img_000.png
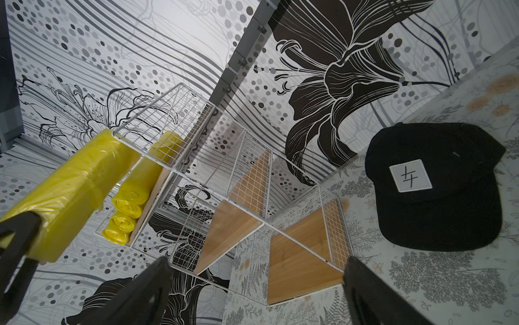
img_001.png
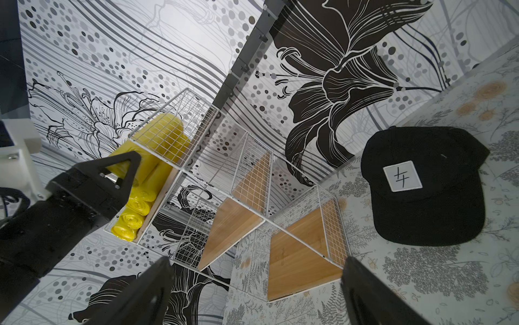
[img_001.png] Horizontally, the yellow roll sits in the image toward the left.
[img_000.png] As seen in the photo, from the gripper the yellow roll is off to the left.
